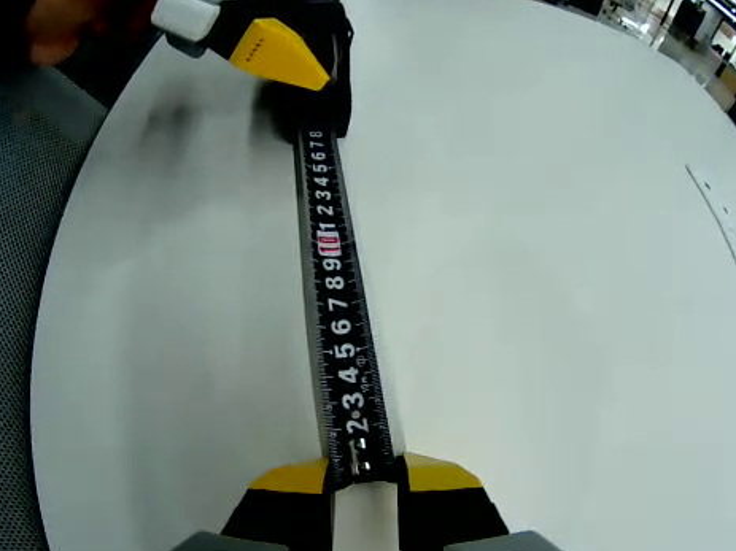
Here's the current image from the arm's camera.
Of pixel (549, 237) and pixel (549, 442), the one sitting further away is pixel (549, 237).
The distance between the lens and pixel (288, 30) is 13.1cm.
Relative to the camera, pixel (410, 208) sits at a depth of 17.5cm.
Out of pixel (447, 377) and pixel (377, 11), the one further from the camera is pixel (377, 11).
From pixel (506, 337) to pixel (410, 208) it is 8.1cm.
The distance between the lens and pixel (506, 337) is 14.6cm.
The real-world distance between pixel (288, 30) and pixel (377, 11) is approximately 26.8cm.
